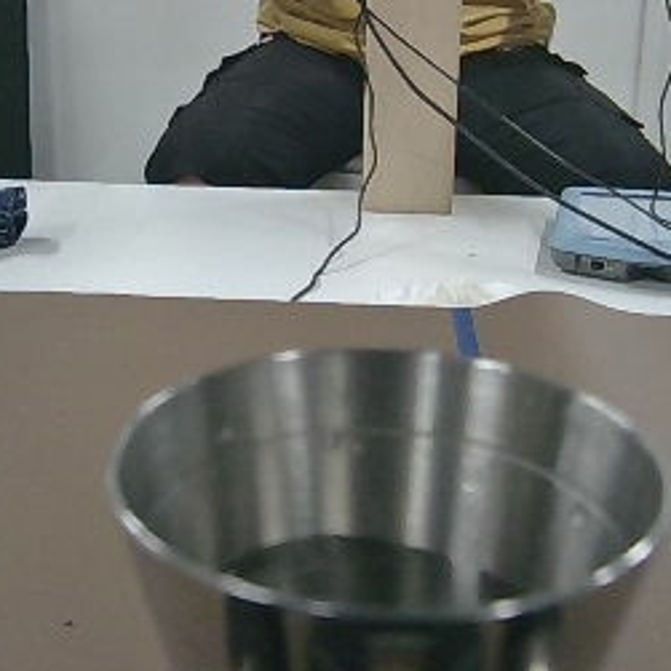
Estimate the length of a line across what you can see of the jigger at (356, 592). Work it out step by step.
Actual size ≈ 7.8 cm
Edge pixels: (145, 592), (632, 592)
Size in pixels = 632 − 145 = 487 px
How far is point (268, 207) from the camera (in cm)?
130.2
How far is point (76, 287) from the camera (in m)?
1.038
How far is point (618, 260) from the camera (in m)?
1.060
